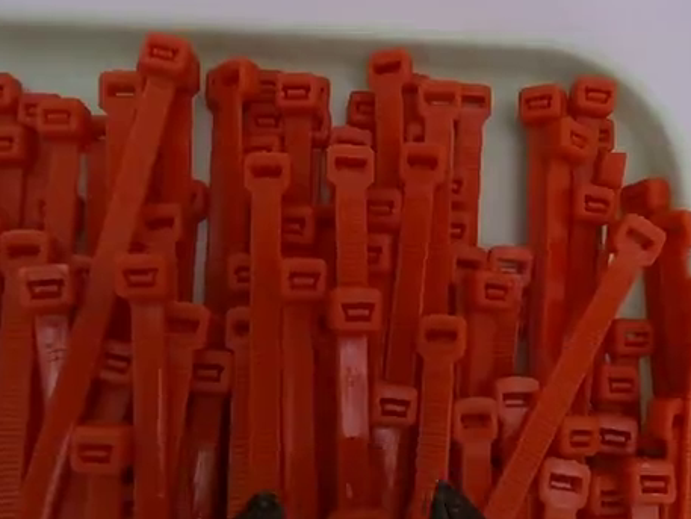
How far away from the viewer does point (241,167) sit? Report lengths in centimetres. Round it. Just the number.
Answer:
12
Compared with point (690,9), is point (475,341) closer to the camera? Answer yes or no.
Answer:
yes
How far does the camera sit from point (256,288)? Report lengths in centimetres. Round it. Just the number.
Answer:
11
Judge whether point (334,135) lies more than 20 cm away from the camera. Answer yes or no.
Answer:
no
